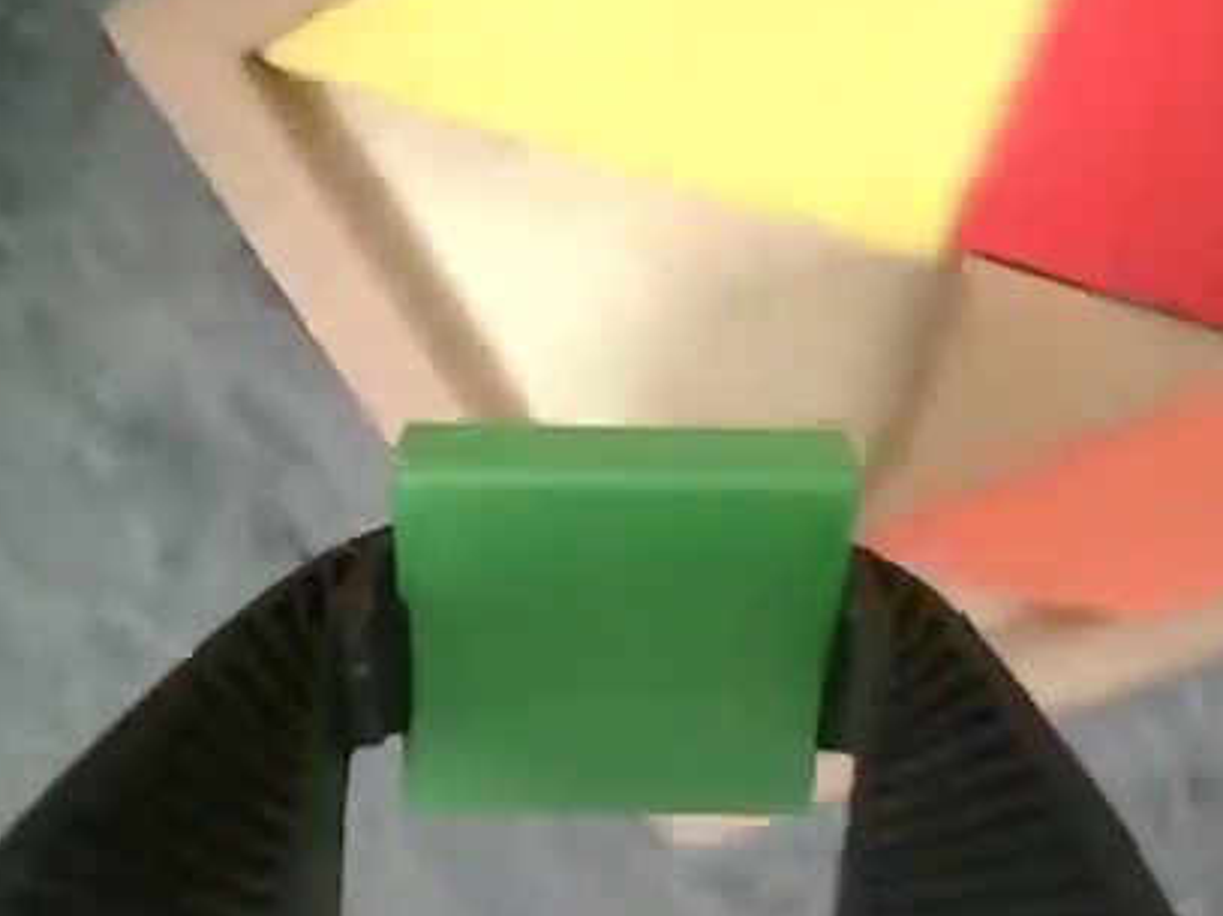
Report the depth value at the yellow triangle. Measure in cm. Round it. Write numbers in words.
thirteen centimetres

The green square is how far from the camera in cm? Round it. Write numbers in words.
twelve centimetres

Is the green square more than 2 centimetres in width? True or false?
true

